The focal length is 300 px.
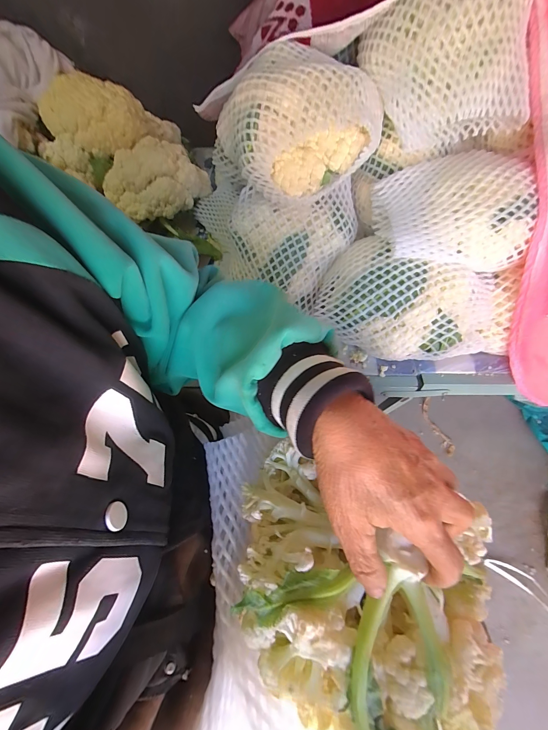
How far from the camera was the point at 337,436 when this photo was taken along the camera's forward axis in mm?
178

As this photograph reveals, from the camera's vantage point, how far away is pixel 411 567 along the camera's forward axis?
0.203m

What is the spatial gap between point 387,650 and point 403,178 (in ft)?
1.639

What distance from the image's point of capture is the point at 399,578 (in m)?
0.203

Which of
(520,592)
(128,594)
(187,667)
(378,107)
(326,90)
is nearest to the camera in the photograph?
(128,594)

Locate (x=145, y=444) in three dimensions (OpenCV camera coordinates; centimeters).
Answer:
(-9.8, 6.0, 22.9)

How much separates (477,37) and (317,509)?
533mm

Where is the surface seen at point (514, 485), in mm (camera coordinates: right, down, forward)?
(610, 305, 750)

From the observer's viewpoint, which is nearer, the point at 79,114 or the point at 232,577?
the point at 232,577

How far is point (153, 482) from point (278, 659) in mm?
142

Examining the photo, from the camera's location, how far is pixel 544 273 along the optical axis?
14.84 inches

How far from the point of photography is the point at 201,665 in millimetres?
274

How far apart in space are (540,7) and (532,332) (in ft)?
1.284

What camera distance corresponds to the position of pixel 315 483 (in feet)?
0.844

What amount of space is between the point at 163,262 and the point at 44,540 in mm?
180

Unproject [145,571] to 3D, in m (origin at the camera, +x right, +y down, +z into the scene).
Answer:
(-0.089, 0.144, 0.211)

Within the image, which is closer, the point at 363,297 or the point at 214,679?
the point at 214,679

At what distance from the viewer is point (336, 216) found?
1.433 feet

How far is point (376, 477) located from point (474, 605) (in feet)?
0.608

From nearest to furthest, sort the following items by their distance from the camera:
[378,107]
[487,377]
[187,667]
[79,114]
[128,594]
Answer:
1. [128,594]
2. [187,667]
3. [378,107]
4. [487,377]
5. [79,114]

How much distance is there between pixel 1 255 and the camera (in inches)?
5.51

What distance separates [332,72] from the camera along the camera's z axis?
347mm

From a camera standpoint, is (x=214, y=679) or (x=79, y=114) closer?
(x=214, y=679)
